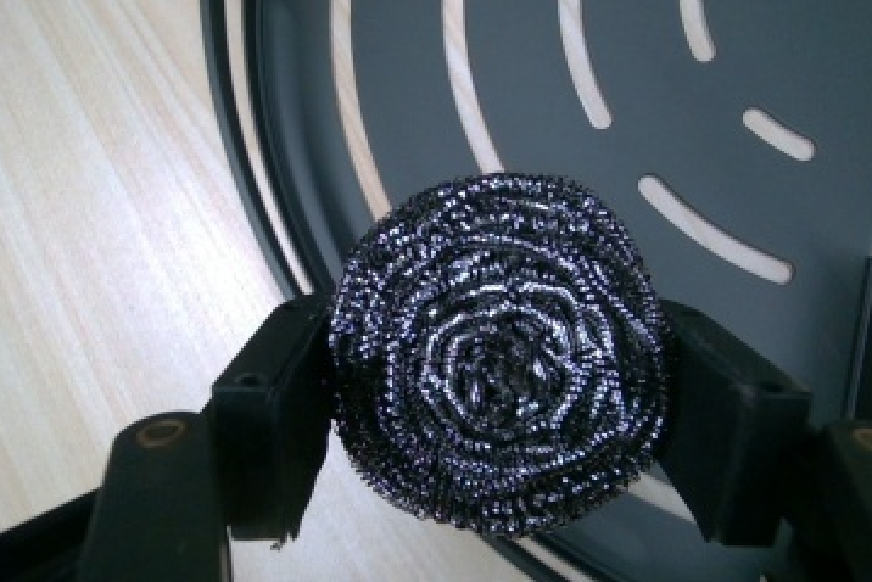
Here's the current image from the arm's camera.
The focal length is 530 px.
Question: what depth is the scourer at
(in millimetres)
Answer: The camera's distance to the scourer comes out to 65 mm.

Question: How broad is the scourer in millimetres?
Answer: The estimated width of the scourer is 46 mm.

